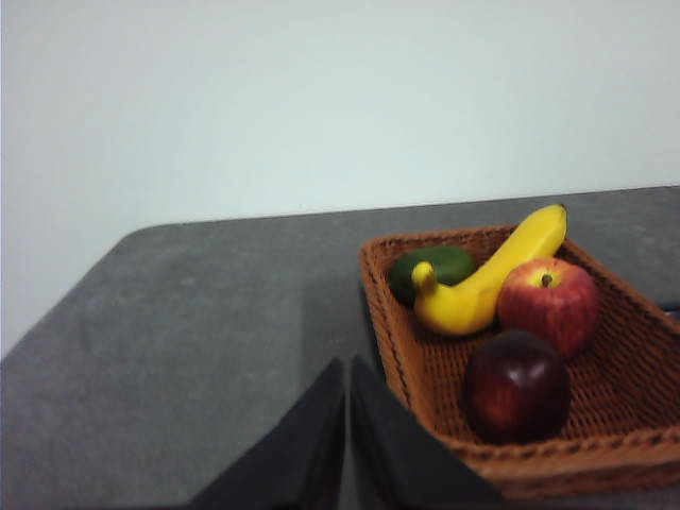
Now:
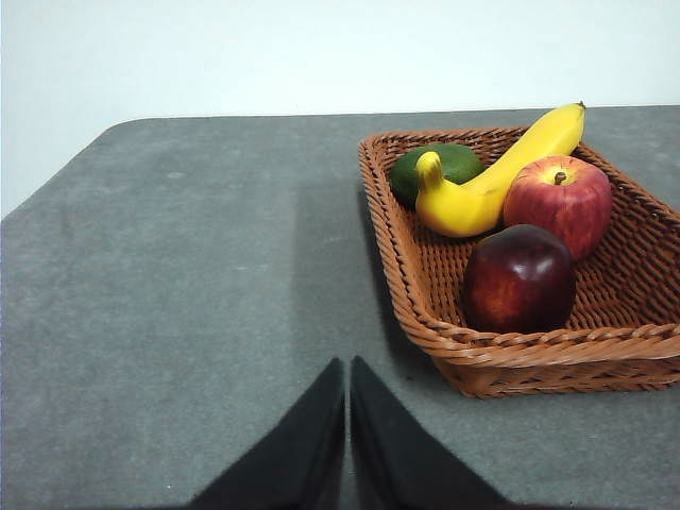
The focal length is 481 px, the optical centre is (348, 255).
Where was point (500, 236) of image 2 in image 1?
[493, 343]
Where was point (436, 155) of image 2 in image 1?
[428, 265]
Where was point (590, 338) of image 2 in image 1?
[584, 447]
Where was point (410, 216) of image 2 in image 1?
[411, 315]
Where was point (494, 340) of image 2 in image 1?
[493, 453]
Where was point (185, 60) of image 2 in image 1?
[197, 171]
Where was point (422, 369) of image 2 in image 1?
hidden
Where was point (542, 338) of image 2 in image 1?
[538, 449]
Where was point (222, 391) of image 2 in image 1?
hidden
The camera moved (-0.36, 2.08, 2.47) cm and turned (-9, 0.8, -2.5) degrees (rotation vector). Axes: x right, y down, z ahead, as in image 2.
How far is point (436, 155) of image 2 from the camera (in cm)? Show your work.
In image 1: (428, 265)
Lens distortion: small
With the camera's turn undone = (428, 265) rotated by (9, -0.8, 2.5) degrees = (423, 192)
Shift in y = 192 - 155 = 37 px
Pixels from centre = 192 - 255 = -63 px
Depth = (focal length * move down - pixels from centre * move ahead) / shift = (481 * 2.08 - (-63) * 2.47) / 37 = (1000.48 - (-155.61)) / 37 = 1156.09 / 37 = 31.2 cm
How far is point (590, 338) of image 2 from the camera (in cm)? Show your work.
In image 1: (584, 447)
Lens distortion: small
With the camera's turn undone = (584, 447) rotated by (9, -0.8, 2.5) degrees = (558, 372)
Shift in y = 372 - 338 = 34 px
Pixels from centre = 372 - 255 = 117 px
Depth = (focal length * move down - pixels from centre * move ahead) / shift = (481 * 2.08 - 117 * 2.47) / 34 = (1000.48 - 288.99) / 34 = 711.49 / 34 = 20.9 cm
